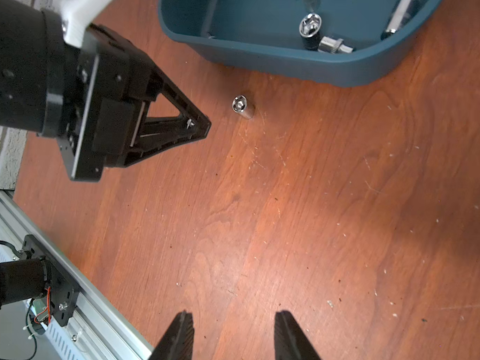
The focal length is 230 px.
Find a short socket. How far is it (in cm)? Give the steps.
Location: (244, 108)
Edges: (233, 99), (254, 114)
Apparent size = √((254 - 233)² + (114 - 99)²) = 26 px
Real size ≈ 2.5 cm
Depth = focal length · real size / apparent size = 230 · 2.5 / 26 = 22.1 cm
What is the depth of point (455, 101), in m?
0.171
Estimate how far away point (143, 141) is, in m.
0.174
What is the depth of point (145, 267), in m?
0.314
